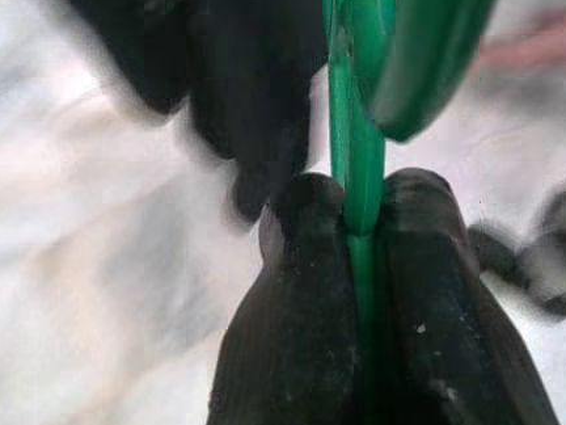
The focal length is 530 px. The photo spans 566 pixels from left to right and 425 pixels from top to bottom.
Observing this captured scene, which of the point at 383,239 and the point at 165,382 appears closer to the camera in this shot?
the point at 383,239

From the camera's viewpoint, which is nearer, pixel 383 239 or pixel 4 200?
pixel 383 239

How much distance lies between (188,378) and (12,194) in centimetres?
40.7

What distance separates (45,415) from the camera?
0.799m

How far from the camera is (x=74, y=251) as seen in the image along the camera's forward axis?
2.749ft

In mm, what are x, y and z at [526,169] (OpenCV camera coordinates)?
(386, -67, 809)

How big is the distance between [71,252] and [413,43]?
0.848 metres

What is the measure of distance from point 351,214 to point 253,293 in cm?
1.9

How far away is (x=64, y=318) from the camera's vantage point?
0.821 metres

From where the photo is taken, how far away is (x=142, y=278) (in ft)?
2.706

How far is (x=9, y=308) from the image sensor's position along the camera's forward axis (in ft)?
2.728

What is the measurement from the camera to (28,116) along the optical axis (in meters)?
0.878

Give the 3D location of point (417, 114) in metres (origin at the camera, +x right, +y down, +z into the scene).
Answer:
(0.020, -0.015, 0.077)

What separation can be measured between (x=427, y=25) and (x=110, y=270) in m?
0.820

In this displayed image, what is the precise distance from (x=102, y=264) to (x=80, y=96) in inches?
11.12

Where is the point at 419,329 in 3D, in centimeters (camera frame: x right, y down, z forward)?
(1.6, 1.4, 6.3)

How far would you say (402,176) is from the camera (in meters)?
0.091

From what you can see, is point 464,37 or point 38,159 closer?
point 464,37

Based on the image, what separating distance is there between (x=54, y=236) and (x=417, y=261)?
0.863 metres

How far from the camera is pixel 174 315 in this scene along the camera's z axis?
815mm

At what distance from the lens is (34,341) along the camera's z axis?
818mm
